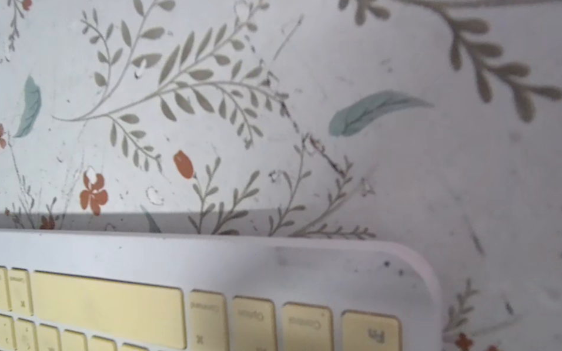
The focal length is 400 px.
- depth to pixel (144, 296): 13.5 cm
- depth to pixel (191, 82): 12.8 cm
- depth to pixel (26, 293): 16.8 cm
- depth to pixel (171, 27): 13.1 cm
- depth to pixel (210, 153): 12.6 cm
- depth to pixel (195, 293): 12.4 cm
